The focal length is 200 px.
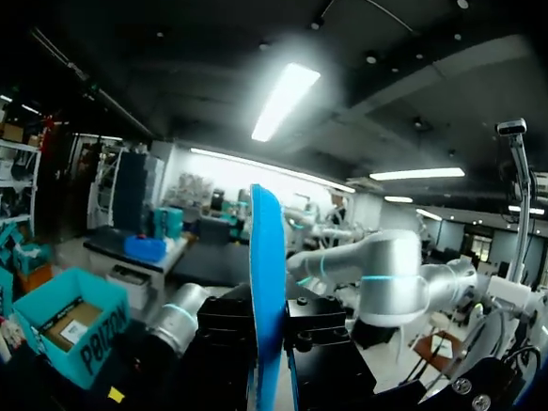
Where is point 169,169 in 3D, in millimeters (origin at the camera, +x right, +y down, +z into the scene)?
(-3055, -1064, 5209)

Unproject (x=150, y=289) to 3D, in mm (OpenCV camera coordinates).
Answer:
(-1210, 818, 1556)

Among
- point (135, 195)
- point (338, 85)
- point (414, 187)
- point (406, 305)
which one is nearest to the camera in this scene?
point (406, 305)

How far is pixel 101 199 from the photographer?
136.80 inches

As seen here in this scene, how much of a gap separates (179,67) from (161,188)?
3610mm

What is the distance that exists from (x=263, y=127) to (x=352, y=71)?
1711mm

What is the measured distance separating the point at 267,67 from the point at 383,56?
1.591m

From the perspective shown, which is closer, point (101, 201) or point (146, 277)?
point (146, 277)

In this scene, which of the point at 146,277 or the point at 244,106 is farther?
the point at 244,106

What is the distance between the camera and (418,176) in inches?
134.65

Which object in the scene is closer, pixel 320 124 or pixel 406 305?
pixel 406 305

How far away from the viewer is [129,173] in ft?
5.016

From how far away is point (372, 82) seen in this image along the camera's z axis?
1.937m

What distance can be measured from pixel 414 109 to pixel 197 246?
3532 millimetres

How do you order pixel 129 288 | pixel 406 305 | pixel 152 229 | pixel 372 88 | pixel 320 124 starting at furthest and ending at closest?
pixel 320 124, pixel 372 88, pixel 152 229, pixel 129 288, pixel 406 305

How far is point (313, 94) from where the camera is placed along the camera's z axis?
2.735m

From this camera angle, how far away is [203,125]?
192.02 inches

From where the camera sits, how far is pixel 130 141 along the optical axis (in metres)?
4.553

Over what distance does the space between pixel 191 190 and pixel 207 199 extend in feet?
1.818

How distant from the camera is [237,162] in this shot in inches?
216.59

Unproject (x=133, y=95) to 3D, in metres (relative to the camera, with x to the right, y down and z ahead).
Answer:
(-3.298, -2.623, 3.261)

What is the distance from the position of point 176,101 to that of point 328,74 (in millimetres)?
3306

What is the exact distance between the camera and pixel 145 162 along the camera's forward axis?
1.572 m
